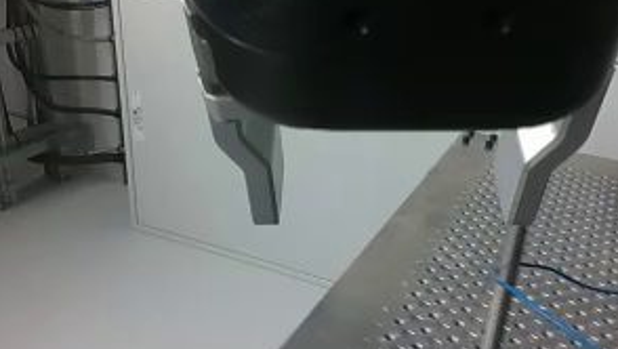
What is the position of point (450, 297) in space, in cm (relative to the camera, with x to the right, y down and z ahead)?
(11.1, 9.6, 49.5)

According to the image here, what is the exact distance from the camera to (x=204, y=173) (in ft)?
5.545

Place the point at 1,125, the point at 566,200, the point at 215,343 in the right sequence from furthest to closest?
the point at 1,125 → the point at 215,343 → the point at 566,200

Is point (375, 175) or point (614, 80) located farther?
point (375, 175)

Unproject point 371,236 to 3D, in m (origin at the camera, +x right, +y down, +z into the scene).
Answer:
(0.150, 0.150, 1.531)

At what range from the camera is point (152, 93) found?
5.482 ft

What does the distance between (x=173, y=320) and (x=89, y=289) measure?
0.255 m

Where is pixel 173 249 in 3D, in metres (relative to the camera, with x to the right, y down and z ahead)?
(-0.371, 0.205, 1.777)

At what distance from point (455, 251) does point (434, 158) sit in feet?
2.758

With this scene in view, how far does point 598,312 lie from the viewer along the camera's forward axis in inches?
19.10

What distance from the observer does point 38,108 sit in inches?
80.87

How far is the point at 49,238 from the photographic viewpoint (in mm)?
1813

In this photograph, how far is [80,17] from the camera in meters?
1.952

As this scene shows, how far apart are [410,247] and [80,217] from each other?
1560mm

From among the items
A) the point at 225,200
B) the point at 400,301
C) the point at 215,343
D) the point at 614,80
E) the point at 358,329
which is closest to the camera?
the point at 358,329

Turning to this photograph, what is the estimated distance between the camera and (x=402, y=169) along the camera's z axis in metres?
1.424

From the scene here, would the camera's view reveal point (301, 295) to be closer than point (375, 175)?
No

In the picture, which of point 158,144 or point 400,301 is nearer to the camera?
point 400,301

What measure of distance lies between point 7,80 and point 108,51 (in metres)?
0.326

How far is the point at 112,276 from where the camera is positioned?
64.96 inches

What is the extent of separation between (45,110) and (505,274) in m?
1.951

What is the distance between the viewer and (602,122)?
1.193m

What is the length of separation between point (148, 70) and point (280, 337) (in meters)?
0.747
